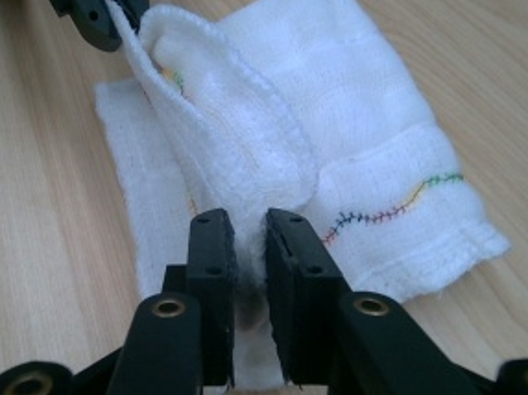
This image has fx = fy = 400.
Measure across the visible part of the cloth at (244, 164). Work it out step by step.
Actual span ≈ 12.2 cm
Opposite edges: (134, 230), (405, 69)
Span in pixels = √((405 − 134)² + (230 − 69)²) = 315 px
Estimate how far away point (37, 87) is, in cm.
19.4
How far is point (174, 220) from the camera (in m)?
0.157
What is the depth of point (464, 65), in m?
0.215
